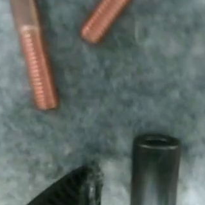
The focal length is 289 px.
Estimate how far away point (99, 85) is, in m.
0.109
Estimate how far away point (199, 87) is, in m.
0.110
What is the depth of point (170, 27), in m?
0.105
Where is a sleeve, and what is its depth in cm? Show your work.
Pixel: (154, 184)
Edge pixels: (130, 183), (177, 185)
Apparent size = sqrt((177 - 130)^2 + (185 - 183)^2) = 47 px
Real size ≈ 1.8 cm
Depth = focal length * real size / apparent size = 289 * 1.8 / 47 = 11.1 cm
